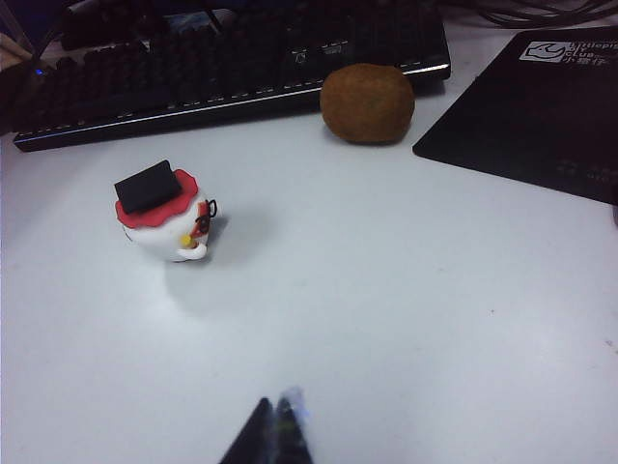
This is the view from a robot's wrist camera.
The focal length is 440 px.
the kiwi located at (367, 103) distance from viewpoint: 0.31 metres.
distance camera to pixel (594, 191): 0.26 metres.
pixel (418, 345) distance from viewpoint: 0.22 metres.
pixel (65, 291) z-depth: 0.30 metres.
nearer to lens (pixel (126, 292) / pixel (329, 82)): Pixel (126, 292).
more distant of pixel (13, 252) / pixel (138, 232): Pixel (13, 252).
